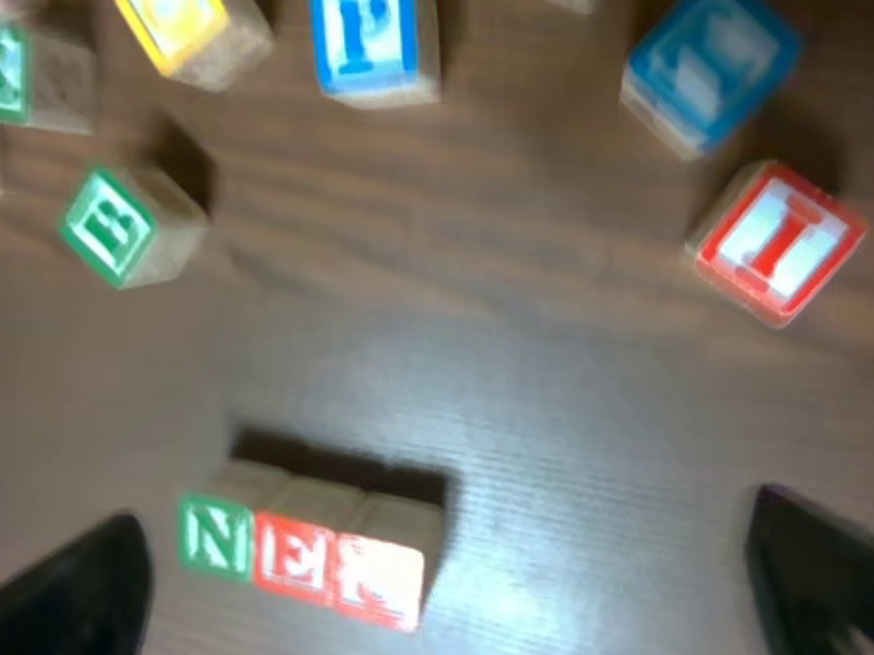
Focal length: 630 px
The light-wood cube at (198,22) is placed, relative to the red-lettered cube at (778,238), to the left in this shot.
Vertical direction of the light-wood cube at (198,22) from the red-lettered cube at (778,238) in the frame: up
